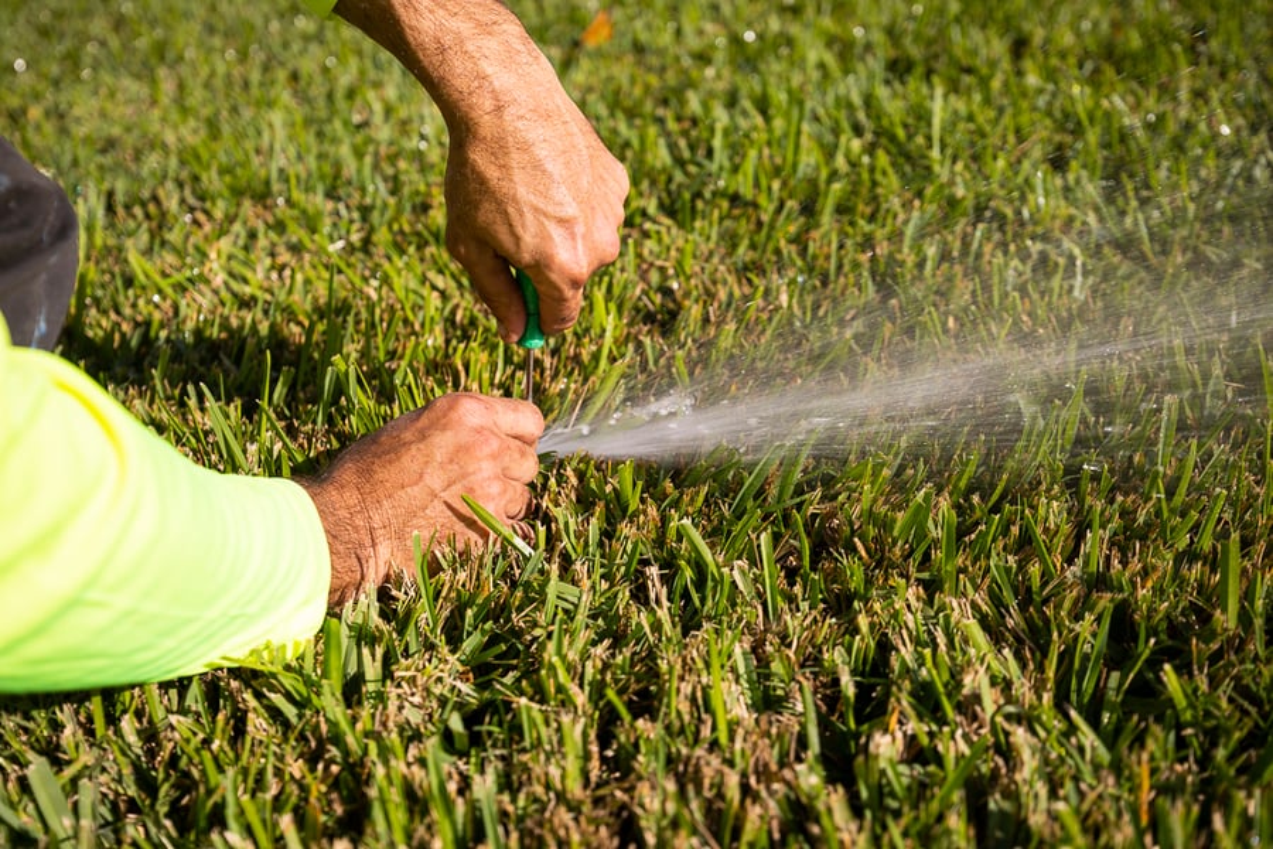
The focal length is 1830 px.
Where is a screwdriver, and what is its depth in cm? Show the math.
Location: (531, 331)
Opposite edges: (525, 272), (532, 402)
Size in pixels = sqrt((532 - 525)**2 + (402 - 272)**2) = 130 px
Physical size ~ 7.2 cm
Distance = focal length * physical size / size in pixels = 1830 * 7.2 / 130 = 101.4 cm
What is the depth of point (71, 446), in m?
0.765
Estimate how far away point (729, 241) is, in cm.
130.4
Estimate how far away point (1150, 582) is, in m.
0.923
